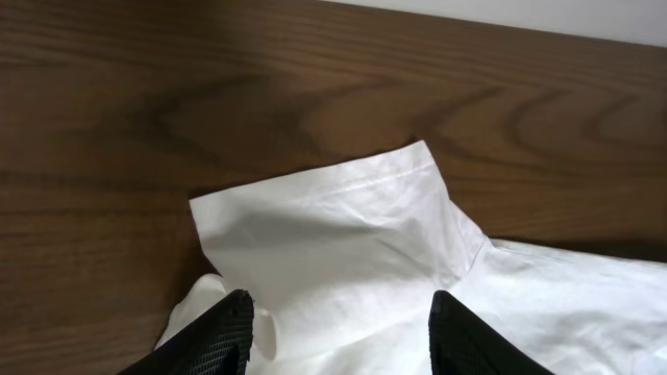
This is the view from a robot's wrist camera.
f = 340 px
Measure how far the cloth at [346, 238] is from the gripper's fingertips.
14.1 cm
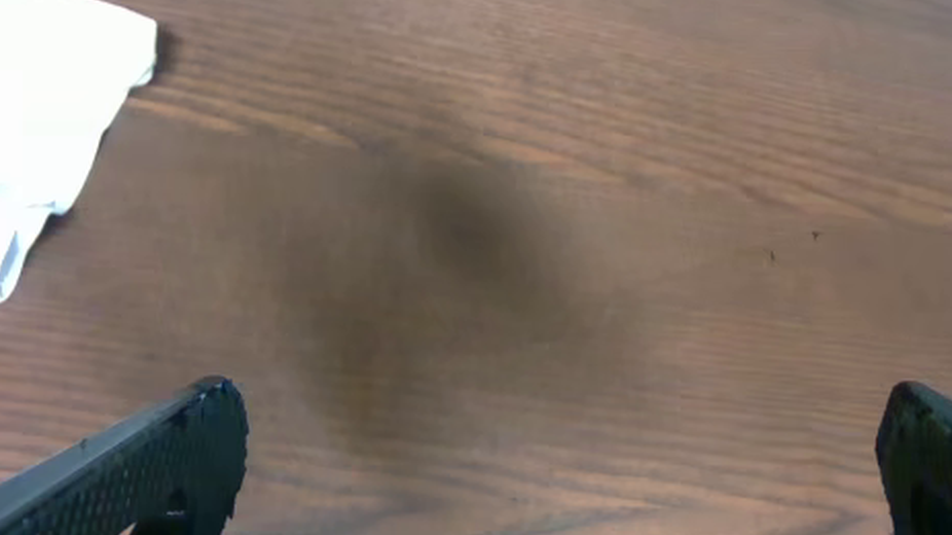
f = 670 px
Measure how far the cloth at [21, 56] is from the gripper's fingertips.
36.1 cm
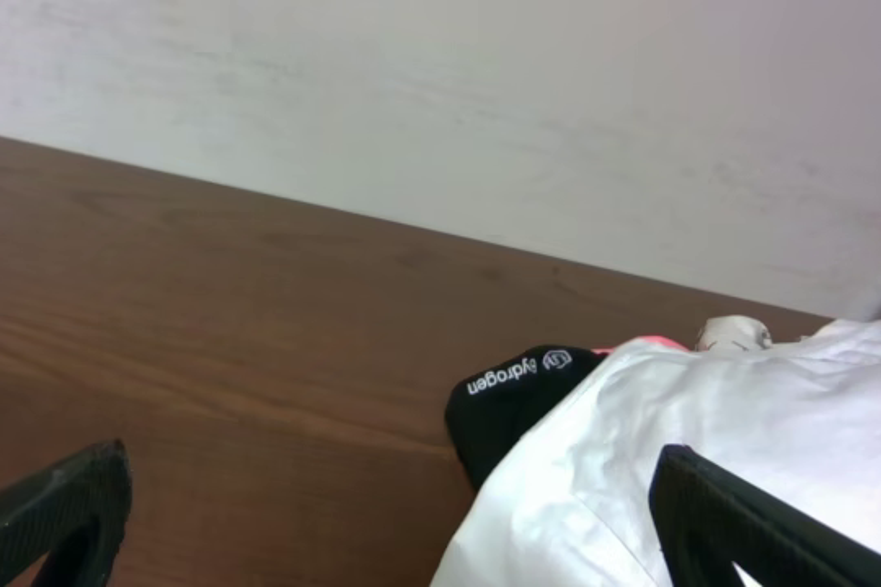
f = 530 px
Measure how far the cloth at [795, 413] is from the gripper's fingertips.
24.3 cm
